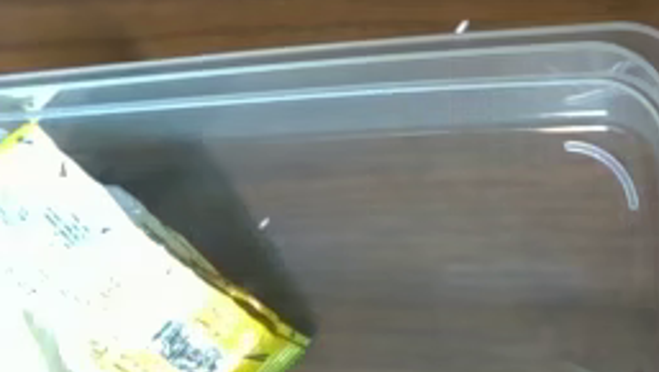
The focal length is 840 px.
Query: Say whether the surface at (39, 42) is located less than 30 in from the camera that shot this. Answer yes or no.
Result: Yes.
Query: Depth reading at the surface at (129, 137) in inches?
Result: 13.5 in.
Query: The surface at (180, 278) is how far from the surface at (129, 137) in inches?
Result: 3.2 in.
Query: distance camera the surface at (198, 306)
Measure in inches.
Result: 11.3 in.
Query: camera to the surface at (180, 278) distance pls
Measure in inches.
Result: 11.3 in.
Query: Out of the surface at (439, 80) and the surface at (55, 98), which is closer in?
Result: The surface at (439, 80).
